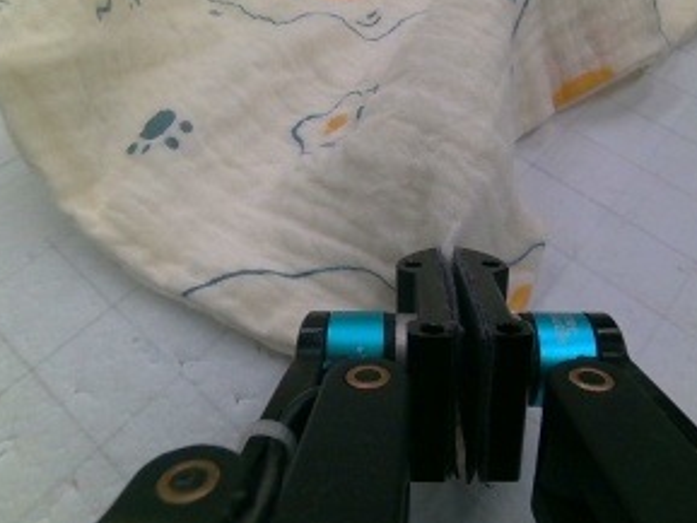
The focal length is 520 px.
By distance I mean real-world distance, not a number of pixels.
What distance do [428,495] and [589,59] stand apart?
5.13 inches

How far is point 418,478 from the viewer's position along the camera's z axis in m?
0.080

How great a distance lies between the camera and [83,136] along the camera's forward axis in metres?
0.122

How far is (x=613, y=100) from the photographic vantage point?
151 mm

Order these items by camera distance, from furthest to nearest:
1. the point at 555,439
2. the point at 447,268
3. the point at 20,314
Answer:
the point at 20,314 > the point at 447,268 > the point at 555,439

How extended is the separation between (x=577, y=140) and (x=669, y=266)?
0.044 m

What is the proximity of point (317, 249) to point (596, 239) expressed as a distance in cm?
7.0

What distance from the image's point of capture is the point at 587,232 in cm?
12.5

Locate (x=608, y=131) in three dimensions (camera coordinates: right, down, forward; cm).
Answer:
(7.5, -3.7, 14.4)

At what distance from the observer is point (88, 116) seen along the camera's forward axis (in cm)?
12.4

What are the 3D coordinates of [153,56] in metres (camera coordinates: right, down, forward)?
(-0.051, -0.054, 0.142)

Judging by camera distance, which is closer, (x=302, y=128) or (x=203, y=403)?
(x=203, y=403)

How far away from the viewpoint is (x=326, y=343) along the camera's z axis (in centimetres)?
8.1

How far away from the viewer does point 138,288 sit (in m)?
0.110

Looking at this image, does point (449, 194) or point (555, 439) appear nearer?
point (555, 439)

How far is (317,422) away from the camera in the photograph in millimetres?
62

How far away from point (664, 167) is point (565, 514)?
108mm

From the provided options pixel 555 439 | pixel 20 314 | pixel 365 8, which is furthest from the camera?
pixel 365 8

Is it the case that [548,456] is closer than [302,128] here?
Yes

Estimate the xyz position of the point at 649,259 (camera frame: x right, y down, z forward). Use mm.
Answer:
(73, -1, 120)

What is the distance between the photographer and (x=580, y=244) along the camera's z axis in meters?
0.123

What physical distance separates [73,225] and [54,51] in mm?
38

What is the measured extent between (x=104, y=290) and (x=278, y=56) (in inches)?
3.07
